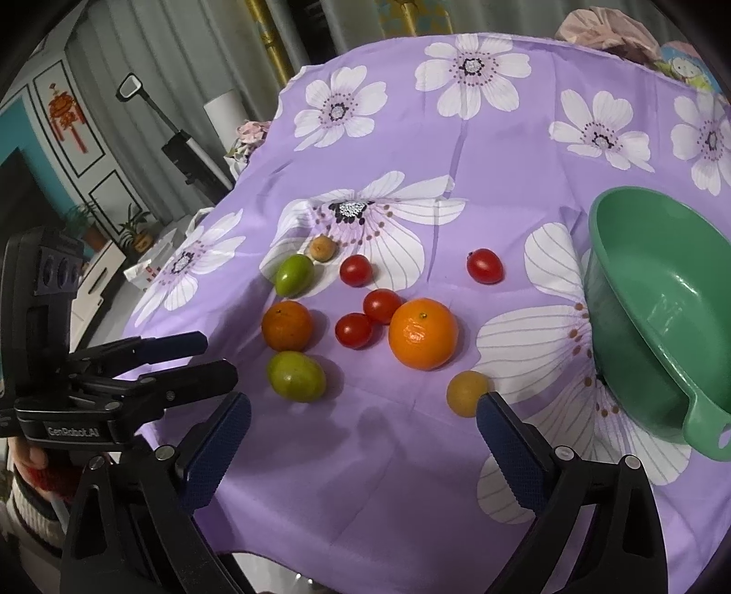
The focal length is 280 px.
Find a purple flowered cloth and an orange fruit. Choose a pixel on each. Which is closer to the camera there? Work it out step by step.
Purple flowered cloth: pixel (425, 151), depth ≈ 39.6 cm
Orange fruit: pixel (422, 331), depth ≈ 16.4 cm
Depths: 16.4 < 39.6
Answer: orange fruit
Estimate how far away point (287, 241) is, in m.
0.287
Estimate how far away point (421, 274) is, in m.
0.244
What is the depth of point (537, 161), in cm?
30.5
